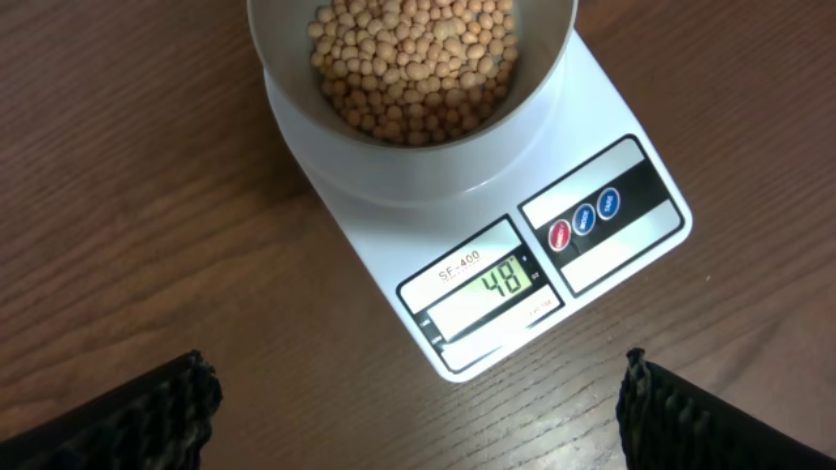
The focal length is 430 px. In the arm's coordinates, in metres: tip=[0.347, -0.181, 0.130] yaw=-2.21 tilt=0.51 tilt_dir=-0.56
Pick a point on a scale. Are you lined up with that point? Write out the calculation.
Scale: pixel (594, 106)
Where the gripper would land: (428, 316)
Gap right in the picture ≈ 0.080 m
Gap up in the picture ≈ 0.105 m
Picture right, in the arm's axes = (cos(yaw), sin(yaw)) = (cos(-2.21), sin(-2.21)) = (-0.597, -0.803)
Picture up, in the arm's axes = (-sin(yaw), cos(yaw)) = (0.803, -0.597)
Move = gap right × picture right + gap up × picture up = 0.080 × (-0.597, -0.803) + 0.105 × (0.803, -0.597) = (0.037, -0.127) m
Goal = tip + move = (0.347, -0.181) + (0.037, -0.127) = (0.384, -0.308) m
Distance to move = √(0.037² + (-0.127)²) = 0.132 m
Lined up (within 0.02 m)? 0.132 ≥ 0.02, so no
